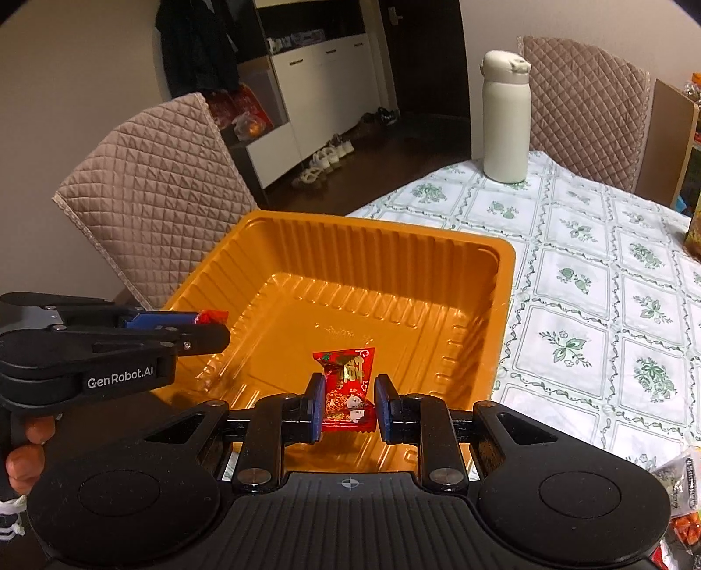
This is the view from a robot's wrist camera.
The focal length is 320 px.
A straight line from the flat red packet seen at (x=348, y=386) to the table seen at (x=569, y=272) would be 0.274 metres long.
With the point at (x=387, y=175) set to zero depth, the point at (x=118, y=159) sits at -1.438 metres.
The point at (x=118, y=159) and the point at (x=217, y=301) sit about 0.536 metres from each other.
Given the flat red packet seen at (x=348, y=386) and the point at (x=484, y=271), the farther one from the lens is the point at (x=484, y=271).
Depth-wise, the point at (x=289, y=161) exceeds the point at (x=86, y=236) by 1.517 metres.
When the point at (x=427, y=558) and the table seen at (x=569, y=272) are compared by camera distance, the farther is the table seen at (x=569, y=272).
